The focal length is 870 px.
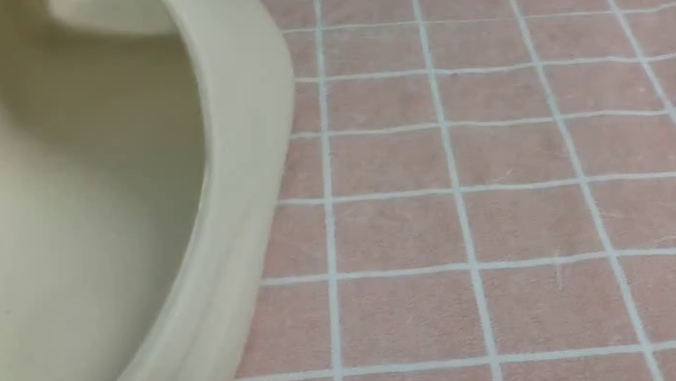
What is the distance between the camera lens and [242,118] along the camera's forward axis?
31.2 centimetres

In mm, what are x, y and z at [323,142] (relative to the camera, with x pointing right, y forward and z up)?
(-6, 363, 20)

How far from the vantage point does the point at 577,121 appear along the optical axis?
0.36 meters

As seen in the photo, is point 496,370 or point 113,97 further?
point 113,97

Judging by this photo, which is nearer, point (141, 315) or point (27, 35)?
point (141, 315)

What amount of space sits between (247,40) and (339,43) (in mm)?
84

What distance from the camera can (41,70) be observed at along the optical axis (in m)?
0.34

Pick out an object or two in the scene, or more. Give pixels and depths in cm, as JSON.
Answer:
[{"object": "cream slides", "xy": [78, 223], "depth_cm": 30.8}]

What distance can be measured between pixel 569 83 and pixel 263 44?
0.444 feet

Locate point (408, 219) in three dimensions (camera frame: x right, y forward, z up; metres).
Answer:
(0.026, 0.325, -0.011)

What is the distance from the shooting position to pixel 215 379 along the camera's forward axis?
26.4 cm

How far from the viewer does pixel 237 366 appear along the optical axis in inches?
10.96

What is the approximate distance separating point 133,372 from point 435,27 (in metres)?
0.24

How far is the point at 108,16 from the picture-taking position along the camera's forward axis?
1.208ft

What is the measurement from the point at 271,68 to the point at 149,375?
153mm

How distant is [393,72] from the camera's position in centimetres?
39.7

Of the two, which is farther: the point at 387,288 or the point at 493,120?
the point at 493,120

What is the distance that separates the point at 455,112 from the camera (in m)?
0.37
